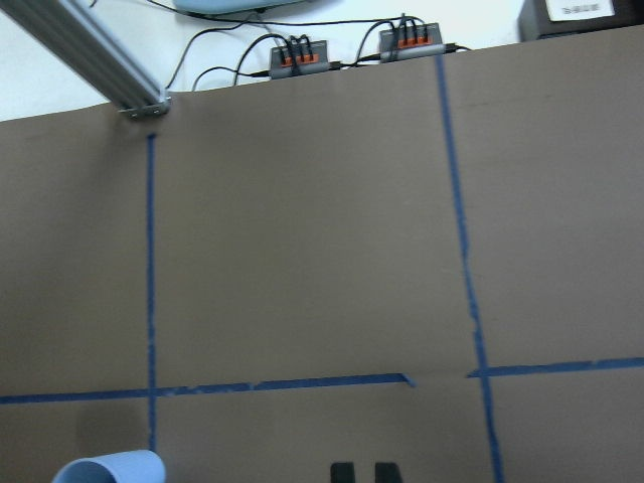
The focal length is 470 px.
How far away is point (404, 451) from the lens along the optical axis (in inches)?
20.12

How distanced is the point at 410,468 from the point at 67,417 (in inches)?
16.46

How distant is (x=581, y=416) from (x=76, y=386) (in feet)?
1.935

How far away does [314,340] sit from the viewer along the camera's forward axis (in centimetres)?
55.2

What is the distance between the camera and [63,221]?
0.637 meters

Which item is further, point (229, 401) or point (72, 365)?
point (72, 365)

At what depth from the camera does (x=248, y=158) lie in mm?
617

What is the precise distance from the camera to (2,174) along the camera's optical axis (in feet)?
2.194

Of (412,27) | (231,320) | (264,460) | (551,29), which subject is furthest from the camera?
(412,27)

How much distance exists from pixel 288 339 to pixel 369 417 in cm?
12.8

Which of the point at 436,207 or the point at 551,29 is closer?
the point at 436,207

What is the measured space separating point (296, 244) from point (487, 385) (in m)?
0.274

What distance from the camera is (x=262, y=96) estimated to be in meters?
0.633

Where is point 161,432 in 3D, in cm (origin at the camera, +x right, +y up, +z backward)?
(-19.3, -22.9, -55.4)

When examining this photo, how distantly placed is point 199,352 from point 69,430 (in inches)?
7.39

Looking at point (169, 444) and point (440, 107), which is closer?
point (169, 444)

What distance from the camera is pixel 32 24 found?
1.513 ft

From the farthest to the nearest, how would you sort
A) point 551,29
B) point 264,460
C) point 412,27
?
1. point 412,27
2. point 551,29
3. point 264,460

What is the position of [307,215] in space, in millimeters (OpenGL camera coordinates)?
(-20, 31, -587)

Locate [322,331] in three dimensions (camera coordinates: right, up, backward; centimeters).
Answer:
(-0.1, -10.9, -55.3)

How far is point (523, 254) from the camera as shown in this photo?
21.17 inches

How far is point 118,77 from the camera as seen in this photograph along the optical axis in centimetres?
55.9

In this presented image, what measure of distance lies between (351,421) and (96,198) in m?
0.446
